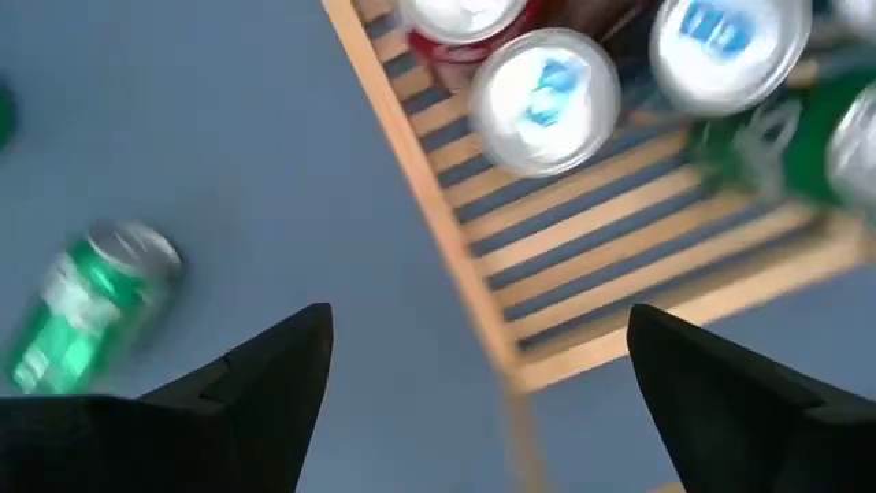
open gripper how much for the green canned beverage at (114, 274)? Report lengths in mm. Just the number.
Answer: 63
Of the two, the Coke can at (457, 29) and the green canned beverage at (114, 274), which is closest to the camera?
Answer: Coke can
